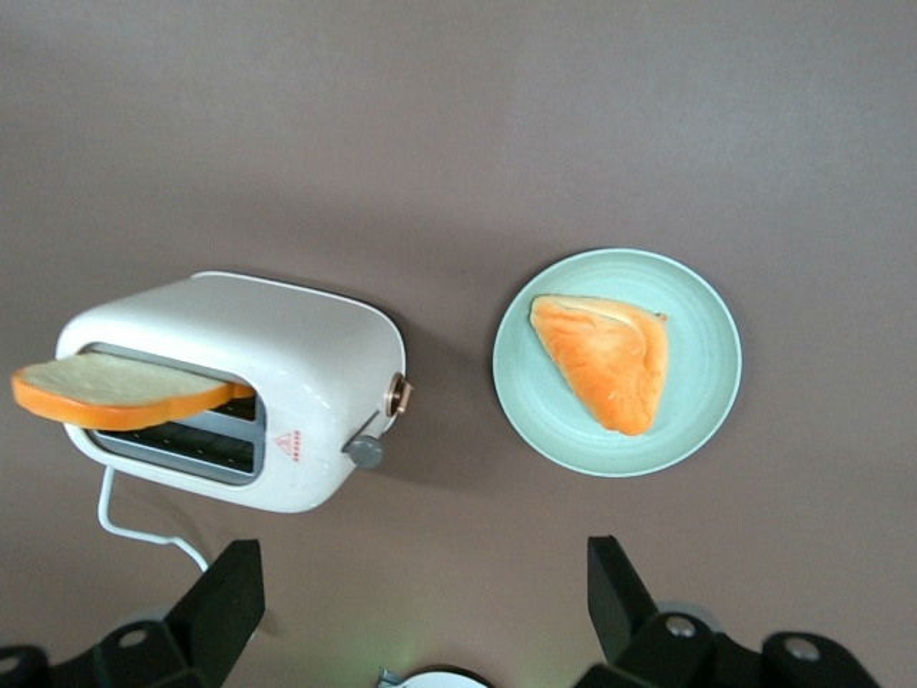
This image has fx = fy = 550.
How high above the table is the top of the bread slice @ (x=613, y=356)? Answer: 4.6 cm
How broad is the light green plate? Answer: 20.1 cm
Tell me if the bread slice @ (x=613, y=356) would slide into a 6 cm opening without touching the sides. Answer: No
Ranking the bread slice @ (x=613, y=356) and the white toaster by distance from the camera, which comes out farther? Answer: The bread slice
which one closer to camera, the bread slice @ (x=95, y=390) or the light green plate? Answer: The bread slice
